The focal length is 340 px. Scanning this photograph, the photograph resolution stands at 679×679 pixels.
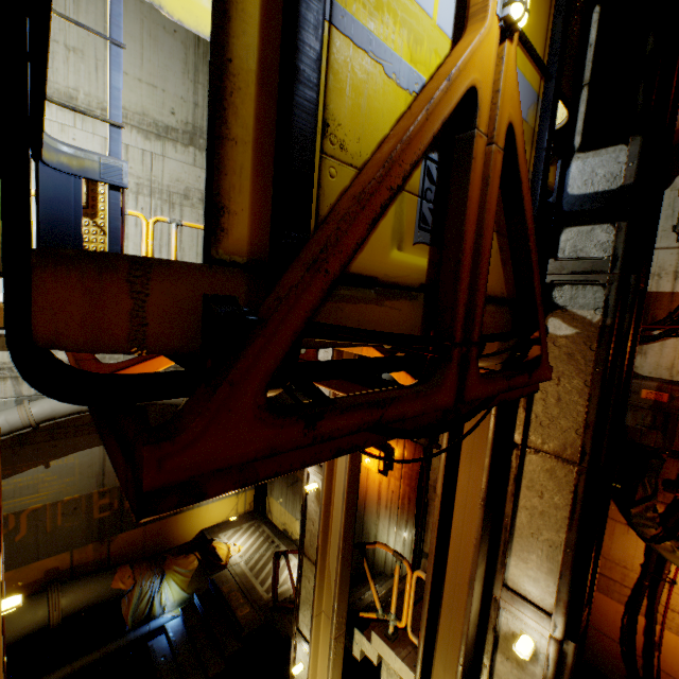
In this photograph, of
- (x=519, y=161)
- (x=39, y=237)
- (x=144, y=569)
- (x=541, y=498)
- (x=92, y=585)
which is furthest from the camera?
(x=144, y=569)

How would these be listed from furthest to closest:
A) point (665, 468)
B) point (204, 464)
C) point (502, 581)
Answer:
1. point (665, 468)
2. point (502, 581)
3. point (204, 464)

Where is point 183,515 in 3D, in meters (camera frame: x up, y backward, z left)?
(-5.32, -10.29, 4.74)

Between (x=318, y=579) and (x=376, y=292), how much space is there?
5257 mm

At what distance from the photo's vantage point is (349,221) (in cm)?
95

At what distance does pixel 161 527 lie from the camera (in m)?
9.92

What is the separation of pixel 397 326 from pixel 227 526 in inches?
470

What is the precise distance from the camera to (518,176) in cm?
162

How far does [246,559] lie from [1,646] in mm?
7949

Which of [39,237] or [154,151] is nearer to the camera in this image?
[39,237]

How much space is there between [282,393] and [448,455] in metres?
6.59

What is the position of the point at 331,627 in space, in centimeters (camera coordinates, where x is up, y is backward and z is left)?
(-401, -473, 11)

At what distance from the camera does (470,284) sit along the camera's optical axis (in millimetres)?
1497

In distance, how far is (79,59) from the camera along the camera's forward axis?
740 centimetres

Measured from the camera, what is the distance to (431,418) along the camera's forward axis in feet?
4.86

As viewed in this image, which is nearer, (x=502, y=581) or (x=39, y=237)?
(x=39, y=237)

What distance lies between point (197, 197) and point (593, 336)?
975 cm

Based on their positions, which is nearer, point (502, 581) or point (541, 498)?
point (541, 498)

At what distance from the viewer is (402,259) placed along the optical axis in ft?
4.49

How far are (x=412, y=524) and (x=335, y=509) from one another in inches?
122

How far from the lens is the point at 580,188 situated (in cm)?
271

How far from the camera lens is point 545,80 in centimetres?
199

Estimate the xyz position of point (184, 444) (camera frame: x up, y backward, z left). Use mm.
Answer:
(-223, -726, 332)
